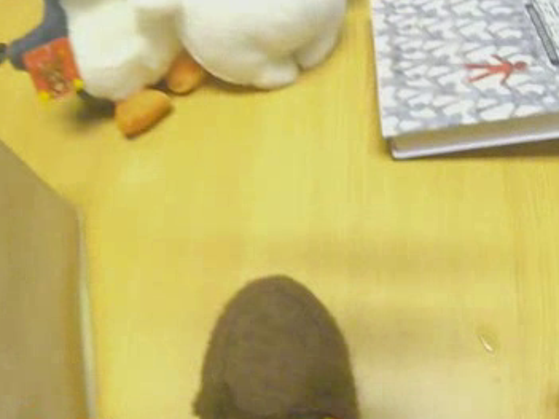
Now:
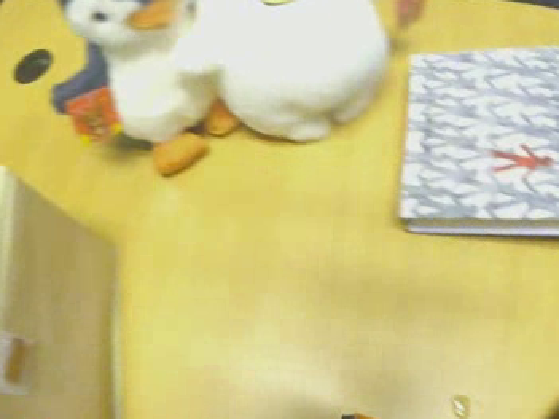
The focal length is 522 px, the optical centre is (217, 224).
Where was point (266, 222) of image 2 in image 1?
[240, 168]
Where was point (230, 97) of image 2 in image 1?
[192, 42]
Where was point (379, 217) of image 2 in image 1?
[361, 147]
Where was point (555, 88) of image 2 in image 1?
[514, 6]
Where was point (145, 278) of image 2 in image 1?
[113, 239]
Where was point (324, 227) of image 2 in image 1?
[302, 166]
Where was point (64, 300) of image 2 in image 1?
[22, 247]
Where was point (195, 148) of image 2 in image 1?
[158, 105]
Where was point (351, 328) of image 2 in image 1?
[348, 266]
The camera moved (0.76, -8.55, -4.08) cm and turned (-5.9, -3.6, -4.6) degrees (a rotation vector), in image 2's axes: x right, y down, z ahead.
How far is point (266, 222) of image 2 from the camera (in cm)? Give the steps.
In image 1: (240, 168)
Lens distortion: too large to triangulate
Estimated depth ≈ 43.4 cm
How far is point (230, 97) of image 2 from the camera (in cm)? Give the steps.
In image 1: (192, 42)
Lens distortion: too large to triangulate
Estimated depth ≈ 40.5 cm
